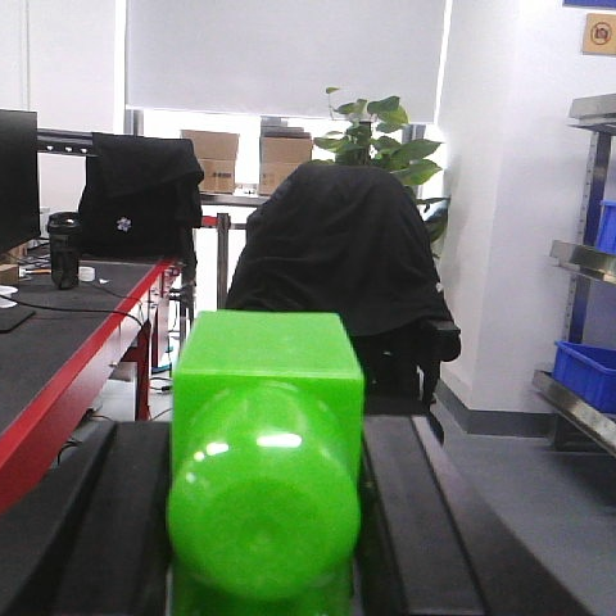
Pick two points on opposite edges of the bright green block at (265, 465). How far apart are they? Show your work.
Actual size: about 2.4 cm
Edge pixels: (173, 462), (357, 468)
Apparent size = sqrt((357 - 173)^2 + (468 - 462)^2) = 184 px
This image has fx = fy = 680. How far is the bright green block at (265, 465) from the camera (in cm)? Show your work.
Distance = focal length * actual size / apparent size = 680 * 2.4 / 184 = 8.9 cm
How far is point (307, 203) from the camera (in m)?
2.003
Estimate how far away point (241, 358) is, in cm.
9.9
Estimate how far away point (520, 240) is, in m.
2.491
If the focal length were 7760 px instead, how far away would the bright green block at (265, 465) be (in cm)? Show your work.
Distance = focal length * actual size / apparent size = 7760 * 2.4 / 184 = 101.2 cm
